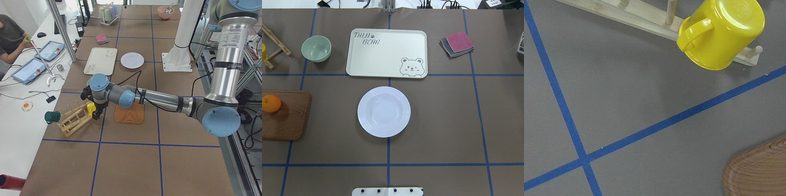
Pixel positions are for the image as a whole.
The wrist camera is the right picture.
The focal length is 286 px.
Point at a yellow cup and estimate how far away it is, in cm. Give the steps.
Position in the image: (722, 26)
Edges: (699, 7), (743, 49)
Size in pixels = √((743 - 699)² + (49 - 7)²) = 61 px
Actual size ≈ 6.5 cm
Distance from the camera = focal length · actual size / size in pixels = 286 · 6.5 / 61 = 30.5 cm
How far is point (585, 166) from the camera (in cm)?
36.4
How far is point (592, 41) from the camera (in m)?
0.387
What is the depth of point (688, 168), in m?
0.367
